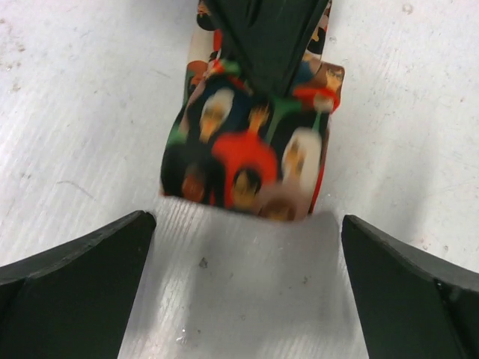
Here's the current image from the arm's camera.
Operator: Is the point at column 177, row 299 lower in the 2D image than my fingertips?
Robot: yes
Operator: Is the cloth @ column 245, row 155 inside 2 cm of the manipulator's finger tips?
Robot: no
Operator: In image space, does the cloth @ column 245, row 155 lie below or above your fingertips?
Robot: above
